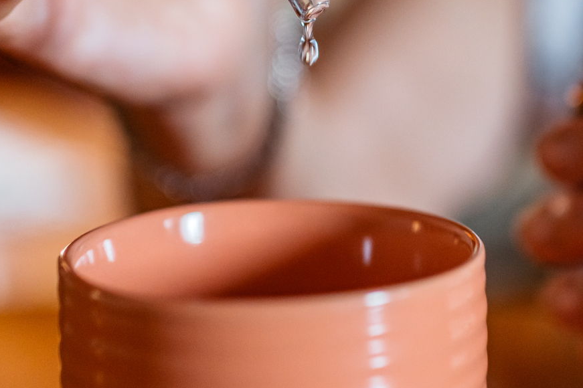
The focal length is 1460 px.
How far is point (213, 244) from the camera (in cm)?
31.0
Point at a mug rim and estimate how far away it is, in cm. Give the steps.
Position in the image: (270, 301)
Edges: (61, 275), (482, 259)
Size in pixels = √((482 − 61)² + (275 − 259)²) = 421 px
True size ≈ 7.4 cm
Distance = focal length × true size ÷ size in pixels = 1460 × 7.4 ÷ 421 = 25.7 cm
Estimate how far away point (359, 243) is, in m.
0.31
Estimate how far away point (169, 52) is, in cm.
44.6
